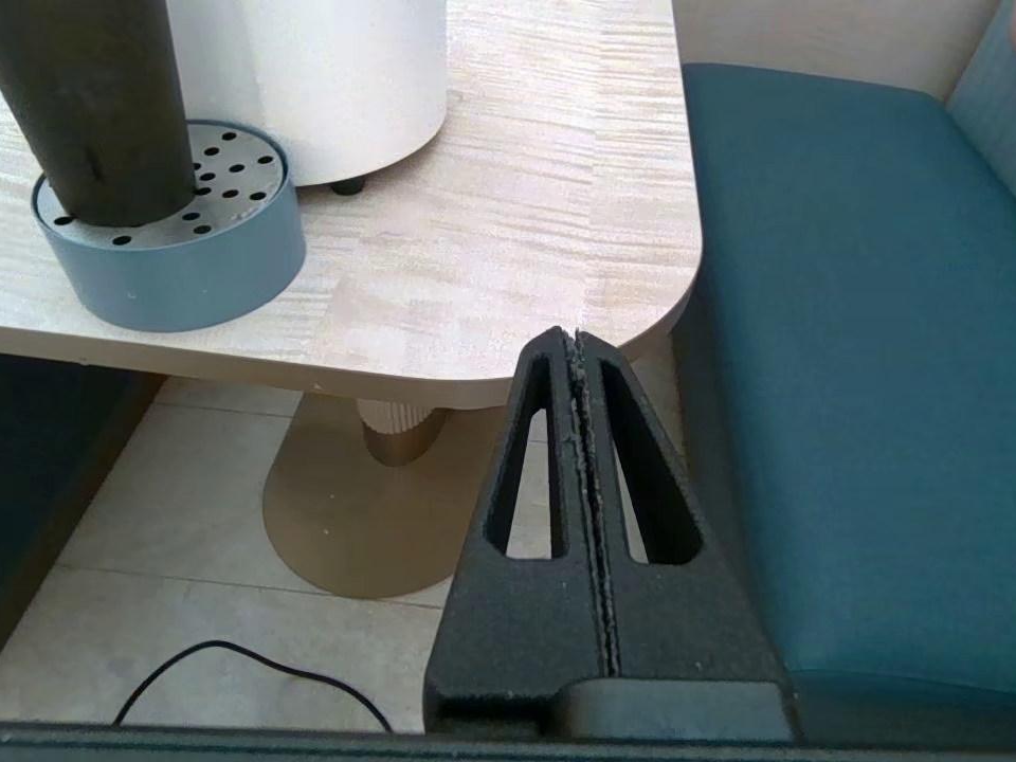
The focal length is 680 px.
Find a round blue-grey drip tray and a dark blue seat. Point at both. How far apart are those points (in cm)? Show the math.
Round blue-grey drip tray: at (177, 273), depth: about 31.2 cm
Dark blue seat: at (933, 427), depth: about 71.7 cm
Difference in the image plane: about 61.4 cm
Depth difference = 71.7 - 31.2 = 40.5 cm
Straight-line distance = sqrt(difference in the image plane^2 + depth difference^2) = sqrt(61.4^2 + 40.5^2) = 73.6 cm
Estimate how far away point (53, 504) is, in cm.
97.7
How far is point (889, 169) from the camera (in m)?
1.070
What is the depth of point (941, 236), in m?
0.955
